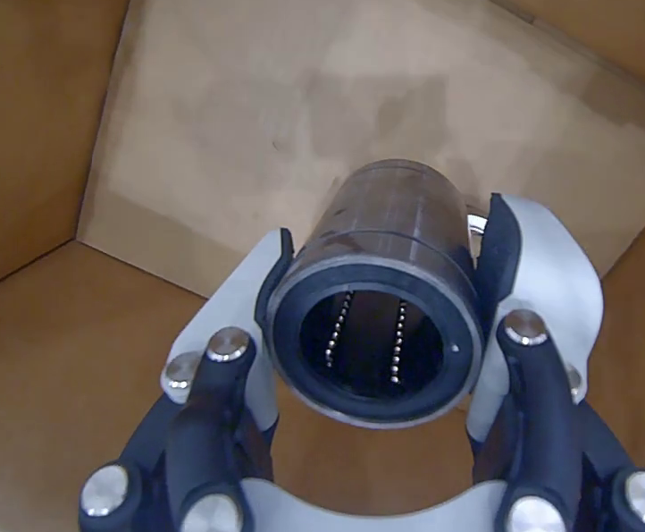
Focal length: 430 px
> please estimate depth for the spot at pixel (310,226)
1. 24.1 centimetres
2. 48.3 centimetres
1
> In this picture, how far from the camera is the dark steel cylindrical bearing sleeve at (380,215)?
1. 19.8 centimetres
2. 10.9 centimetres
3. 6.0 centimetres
2
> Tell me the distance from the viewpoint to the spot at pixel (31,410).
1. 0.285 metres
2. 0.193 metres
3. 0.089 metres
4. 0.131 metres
2
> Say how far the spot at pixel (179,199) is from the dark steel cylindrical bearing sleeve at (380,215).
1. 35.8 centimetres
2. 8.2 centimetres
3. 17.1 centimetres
3
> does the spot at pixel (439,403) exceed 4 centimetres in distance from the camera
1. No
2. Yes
2
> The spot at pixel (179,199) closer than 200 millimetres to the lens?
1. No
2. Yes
1
